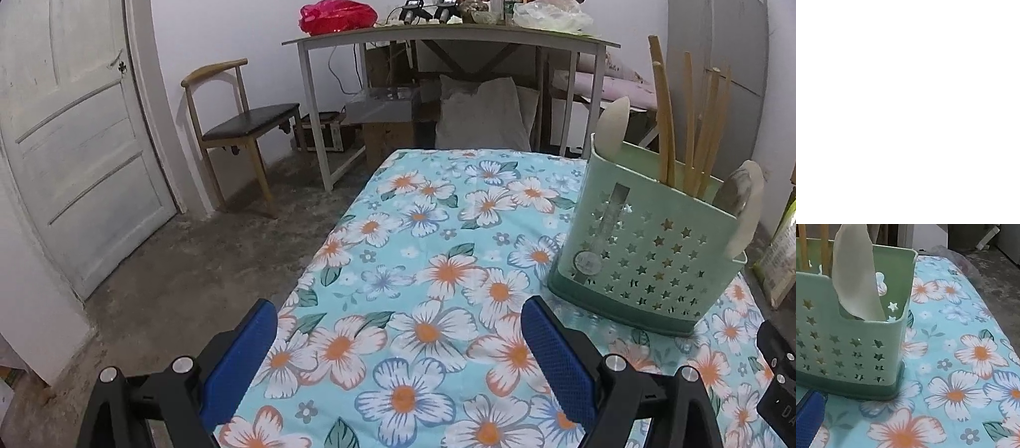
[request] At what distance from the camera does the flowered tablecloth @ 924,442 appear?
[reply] About 8.2 inches
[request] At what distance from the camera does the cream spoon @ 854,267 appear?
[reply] About 6.4 inches
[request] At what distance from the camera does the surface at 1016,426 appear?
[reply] About 8.6 inches
